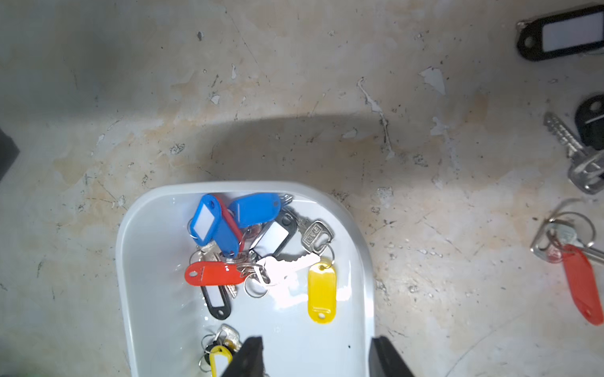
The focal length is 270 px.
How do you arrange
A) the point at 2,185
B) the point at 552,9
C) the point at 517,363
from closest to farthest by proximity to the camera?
1. the point at 552,9
2. the point at 517,363
3. the point at 2,185

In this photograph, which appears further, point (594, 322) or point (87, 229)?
point (87, 229)

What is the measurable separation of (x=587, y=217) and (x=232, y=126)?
0.248 metres

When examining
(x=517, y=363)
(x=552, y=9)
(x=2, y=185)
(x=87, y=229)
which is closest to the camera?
(x=552, y=9)

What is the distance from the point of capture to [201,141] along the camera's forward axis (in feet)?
0.732

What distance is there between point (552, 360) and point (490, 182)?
0.124m

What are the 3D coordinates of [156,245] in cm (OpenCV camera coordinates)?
(-10.7, 3.9, 19.5)

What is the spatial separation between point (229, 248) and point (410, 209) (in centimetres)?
13.9

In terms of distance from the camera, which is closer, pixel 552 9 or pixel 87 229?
pixel 552 9

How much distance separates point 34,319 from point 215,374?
0.230 m

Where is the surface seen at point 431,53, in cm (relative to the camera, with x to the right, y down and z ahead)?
(8.5, -8.2, 17.7)

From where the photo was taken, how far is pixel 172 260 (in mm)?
213

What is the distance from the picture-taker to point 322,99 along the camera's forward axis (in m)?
0.196

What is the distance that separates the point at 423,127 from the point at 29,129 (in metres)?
0.360

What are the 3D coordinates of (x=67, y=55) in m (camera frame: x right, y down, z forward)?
(-0.210, -0.110, 0.246)

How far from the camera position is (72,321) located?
0.282m

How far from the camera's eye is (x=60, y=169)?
0.263m

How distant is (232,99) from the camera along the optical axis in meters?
0.213

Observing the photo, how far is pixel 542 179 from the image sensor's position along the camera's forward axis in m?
0.168

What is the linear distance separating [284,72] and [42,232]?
0.966 feet

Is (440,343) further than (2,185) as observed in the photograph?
No

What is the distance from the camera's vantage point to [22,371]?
0.310 m

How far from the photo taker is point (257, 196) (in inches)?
8.09
